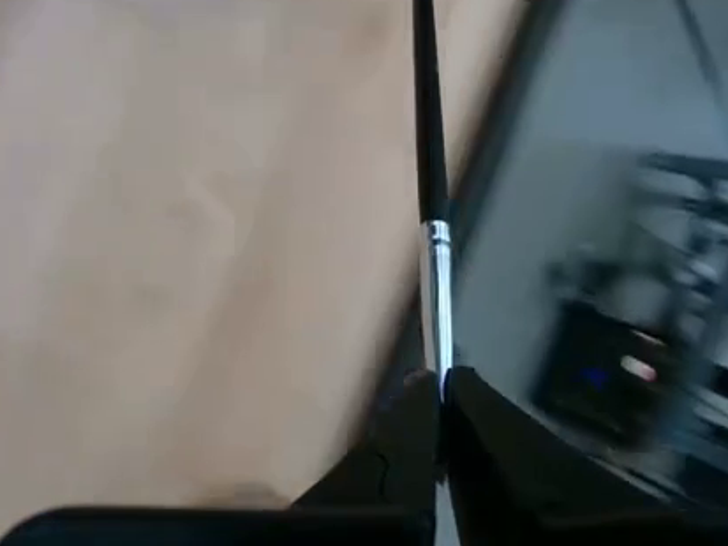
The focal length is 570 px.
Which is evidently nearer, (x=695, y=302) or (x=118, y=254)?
(x=118, y=254)

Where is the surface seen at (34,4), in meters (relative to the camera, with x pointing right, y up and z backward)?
(-0.140, 0.114, -0.248)

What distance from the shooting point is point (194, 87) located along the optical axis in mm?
302

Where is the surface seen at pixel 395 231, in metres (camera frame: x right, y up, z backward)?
(0.024, 0.031, -0.431)

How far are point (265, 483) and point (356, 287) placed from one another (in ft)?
0.526

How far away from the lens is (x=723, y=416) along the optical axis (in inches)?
84.85

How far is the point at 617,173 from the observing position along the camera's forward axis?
223.4 cm

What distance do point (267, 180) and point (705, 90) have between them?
9.135ft

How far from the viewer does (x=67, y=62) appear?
0.858ft

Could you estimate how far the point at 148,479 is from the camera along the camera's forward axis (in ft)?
1.158

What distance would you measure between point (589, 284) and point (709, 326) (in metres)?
0.463

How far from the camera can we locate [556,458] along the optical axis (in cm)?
6.8

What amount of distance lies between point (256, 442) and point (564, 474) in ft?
1.202

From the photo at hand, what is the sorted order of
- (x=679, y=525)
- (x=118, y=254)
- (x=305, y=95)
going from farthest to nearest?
(x=305, y=95), (x=118, y=254), (x=679, y=525)

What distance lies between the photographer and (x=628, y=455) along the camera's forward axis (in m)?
2.102

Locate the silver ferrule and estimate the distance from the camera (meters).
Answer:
[432,309], 0.119 meters

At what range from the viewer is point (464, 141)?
45.1 cm

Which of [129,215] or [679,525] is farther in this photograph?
[129,215]

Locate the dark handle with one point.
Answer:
(425, 117)
